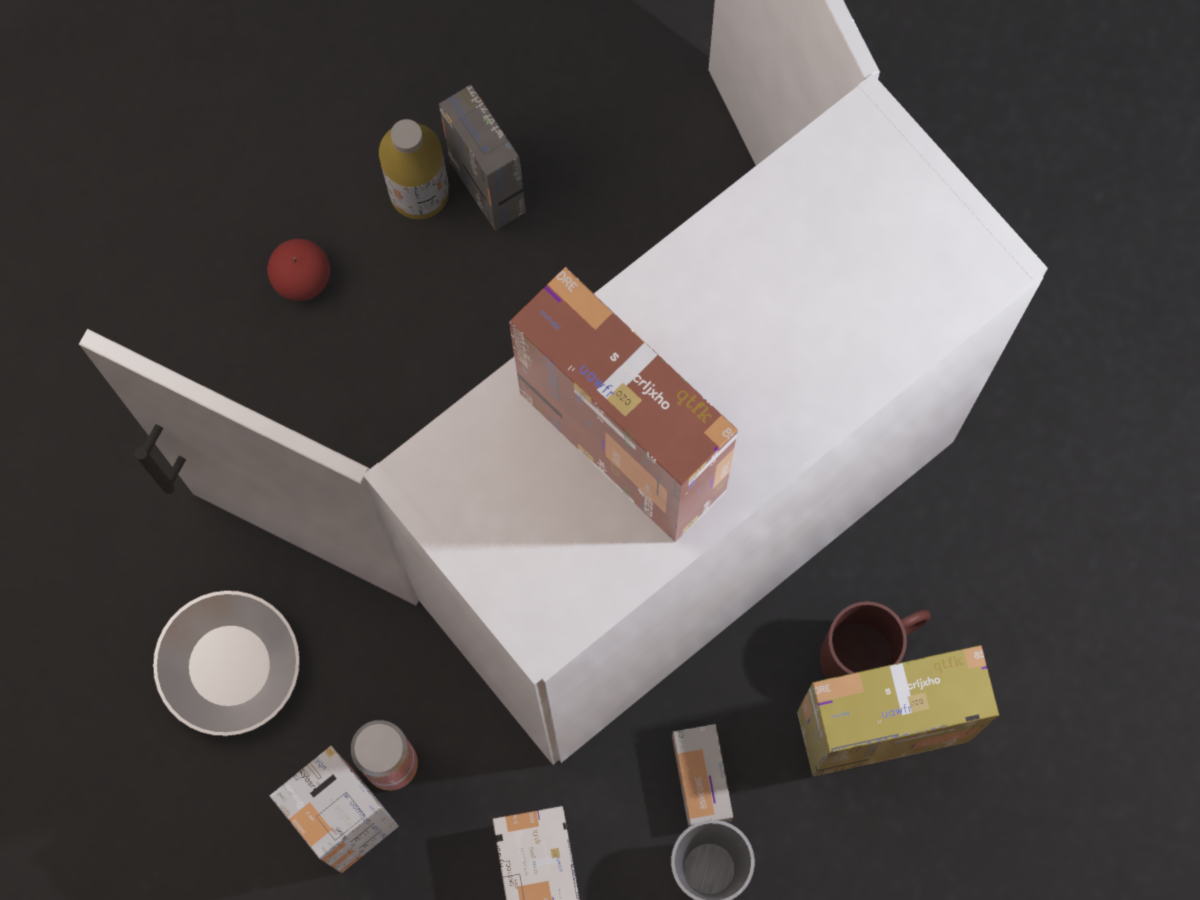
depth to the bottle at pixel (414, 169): 2.52 metres
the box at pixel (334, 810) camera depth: 2.32 metres
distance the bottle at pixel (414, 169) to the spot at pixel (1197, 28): 0.84 metres
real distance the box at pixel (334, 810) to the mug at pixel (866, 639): 0.57 metres
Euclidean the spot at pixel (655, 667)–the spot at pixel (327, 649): 0.35 metres
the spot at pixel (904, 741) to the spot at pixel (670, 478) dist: 0.66 metres
